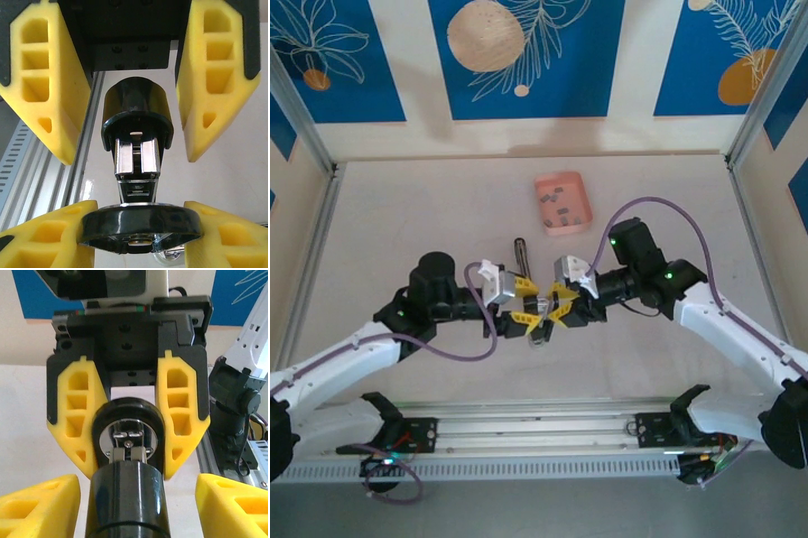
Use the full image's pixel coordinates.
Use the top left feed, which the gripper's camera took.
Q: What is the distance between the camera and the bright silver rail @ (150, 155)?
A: about 7 centimetres
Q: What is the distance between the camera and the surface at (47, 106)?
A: about 8 centimetres
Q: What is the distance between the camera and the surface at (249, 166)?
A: about 33 centimetres
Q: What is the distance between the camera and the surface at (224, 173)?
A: about 33 centimetres
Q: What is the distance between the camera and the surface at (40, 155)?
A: about 38 centimetres
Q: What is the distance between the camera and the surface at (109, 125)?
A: about 8 centimetres
